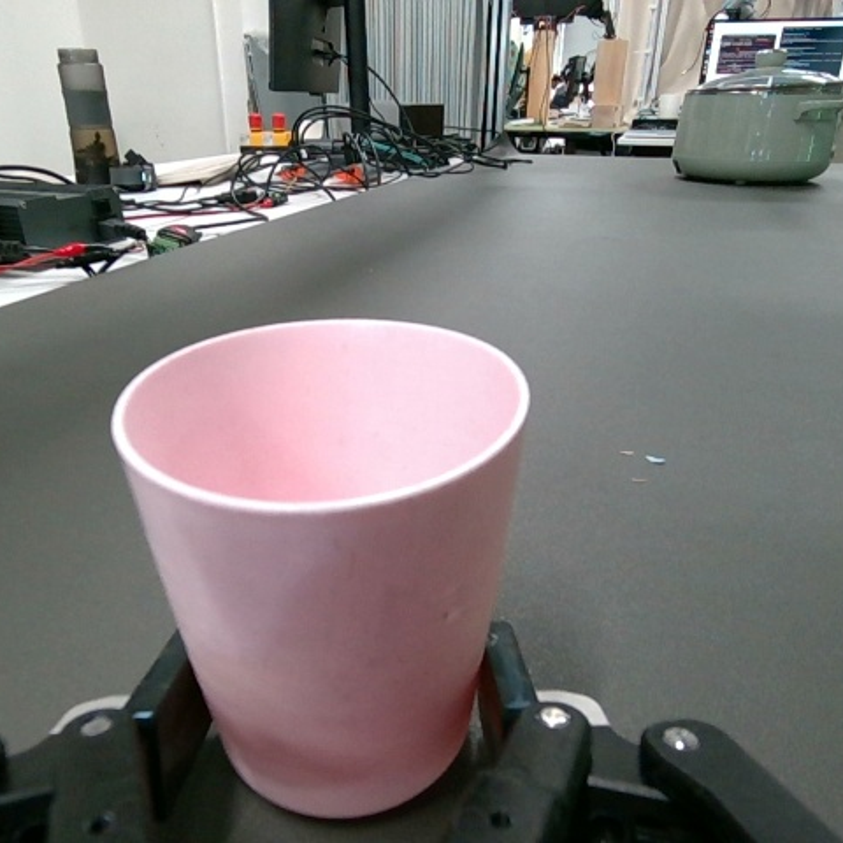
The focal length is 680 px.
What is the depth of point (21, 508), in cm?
23.7
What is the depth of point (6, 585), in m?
0.199
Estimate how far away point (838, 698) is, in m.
0.159
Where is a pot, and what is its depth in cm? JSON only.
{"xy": [761, 123], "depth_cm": 103.5}
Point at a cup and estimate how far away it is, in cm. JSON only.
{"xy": [320, 469], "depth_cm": 15.9}
